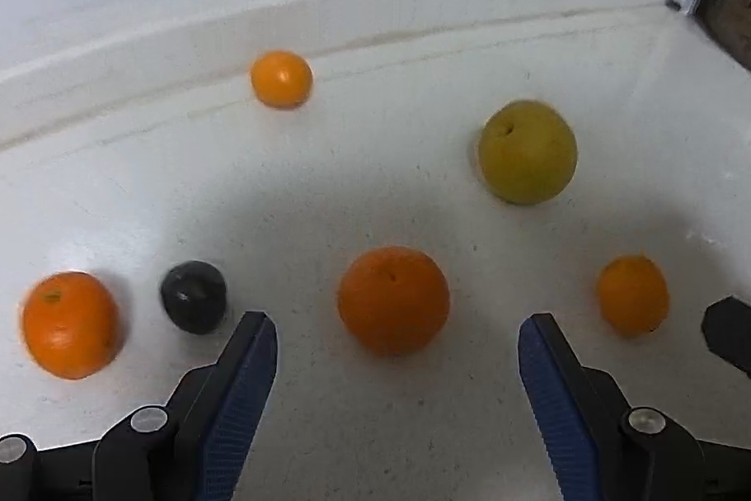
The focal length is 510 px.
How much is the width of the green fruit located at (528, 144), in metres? 0.047
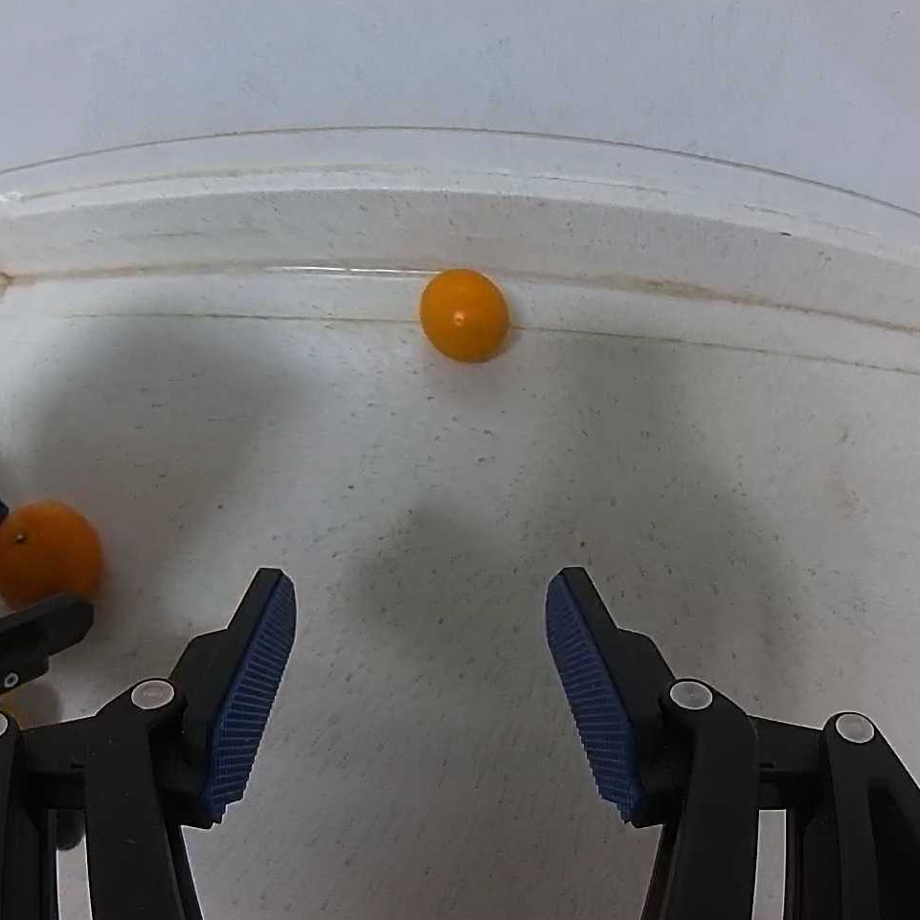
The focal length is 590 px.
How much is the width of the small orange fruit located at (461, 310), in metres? 0.032
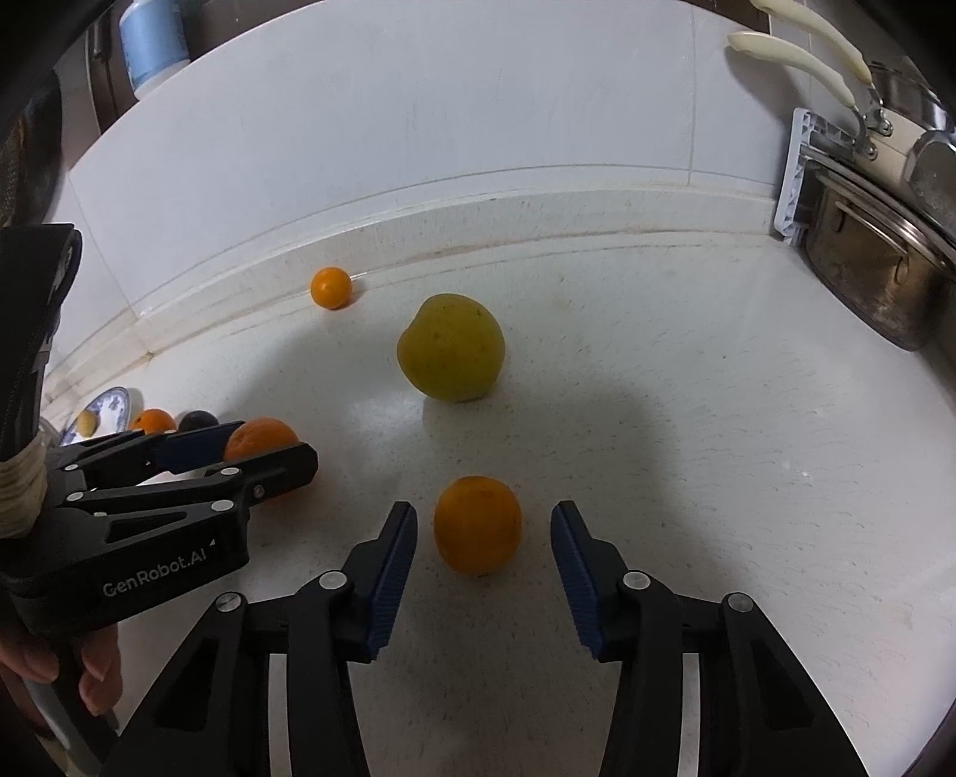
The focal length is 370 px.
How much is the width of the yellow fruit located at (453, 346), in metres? 0.045
